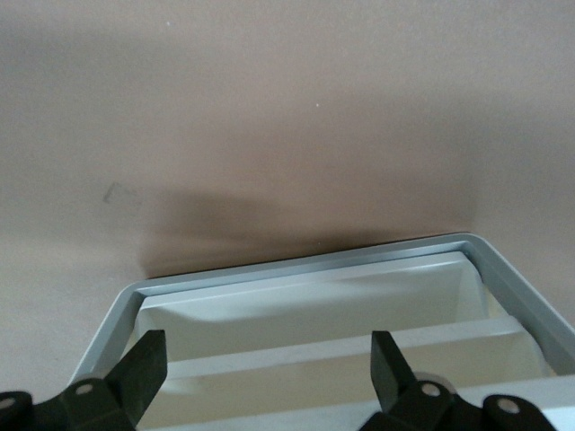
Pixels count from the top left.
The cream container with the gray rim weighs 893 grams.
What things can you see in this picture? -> A cream-colored container with dividers and a gray rim, a plain beige surface, and two black gripper fingers.
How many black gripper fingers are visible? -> There are two black gripper fingers.
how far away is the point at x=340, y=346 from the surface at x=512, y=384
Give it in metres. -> 0.087m.
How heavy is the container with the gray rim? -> 893 grams
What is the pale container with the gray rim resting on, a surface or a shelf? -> Surface
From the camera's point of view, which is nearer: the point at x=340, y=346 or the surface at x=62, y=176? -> The point at x=340, y=346.
